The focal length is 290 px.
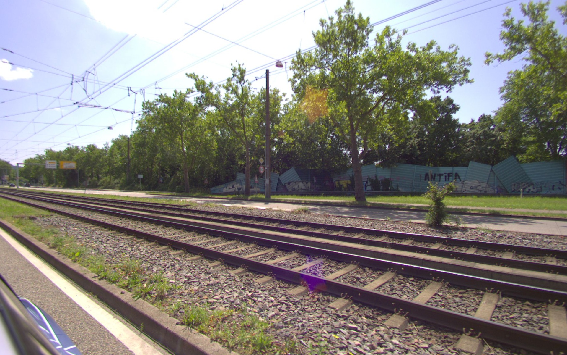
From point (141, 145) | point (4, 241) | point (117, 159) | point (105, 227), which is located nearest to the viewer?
point (4, 241)

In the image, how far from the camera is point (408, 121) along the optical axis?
65.3ft

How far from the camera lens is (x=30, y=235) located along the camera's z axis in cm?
777

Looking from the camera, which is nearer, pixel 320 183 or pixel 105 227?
pixel 105 227

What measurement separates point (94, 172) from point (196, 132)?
178 feet

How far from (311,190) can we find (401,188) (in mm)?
13018

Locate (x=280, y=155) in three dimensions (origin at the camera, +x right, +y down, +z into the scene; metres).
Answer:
(0.30, -3.24, 47.26)

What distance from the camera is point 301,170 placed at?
148 feet

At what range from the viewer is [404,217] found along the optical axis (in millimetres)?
14057

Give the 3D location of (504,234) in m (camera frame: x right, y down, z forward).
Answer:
(6.07, 1.51, 7.94)

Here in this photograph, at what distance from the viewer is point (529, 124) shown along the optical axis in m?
36.9

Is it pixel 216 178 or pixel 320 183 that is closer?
pixel 320 183

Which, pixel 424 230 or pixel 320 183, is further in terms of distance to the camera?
pixel 320 183

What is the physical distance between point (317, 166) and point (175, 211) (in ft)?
98.8

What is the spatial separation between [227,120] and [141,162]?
52784 millimetres

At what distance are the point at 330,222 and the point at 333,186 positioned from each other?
3454cm

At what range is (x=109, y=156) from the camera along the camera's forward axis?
245ft

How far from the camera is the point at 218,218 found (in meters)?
13.2

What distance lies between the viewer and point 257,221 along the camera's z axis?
37.8 ft

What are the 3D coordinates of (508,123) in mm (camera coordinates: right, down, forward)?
(30174, -6719, 38752)

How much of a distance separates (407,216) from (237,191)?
36958 mm

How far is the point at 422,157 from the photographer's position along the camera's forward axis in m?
44.1

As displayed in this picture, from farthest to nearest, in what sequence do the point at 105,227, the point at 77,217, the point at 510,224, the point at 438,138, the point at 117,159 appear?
the point at 117,159 → the point at 438,138 → the point at 77,217 → the point at 510,224 → the point at 105,227
